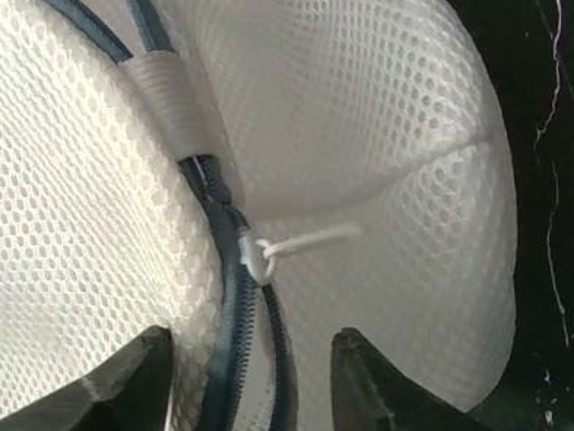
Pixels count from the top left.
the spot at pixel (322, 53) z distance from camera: 7 inches
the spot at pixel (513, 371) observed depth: 8 inches
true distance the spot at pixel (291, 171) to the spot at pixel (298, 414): 2 inches
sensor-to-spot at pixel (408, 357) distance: 6 inches
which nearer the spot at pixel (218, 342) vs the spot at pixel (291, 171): the spot at pixel (218, 342)
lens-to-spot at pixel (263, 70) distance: 6 inches
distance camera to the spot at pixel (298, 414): 6 inches
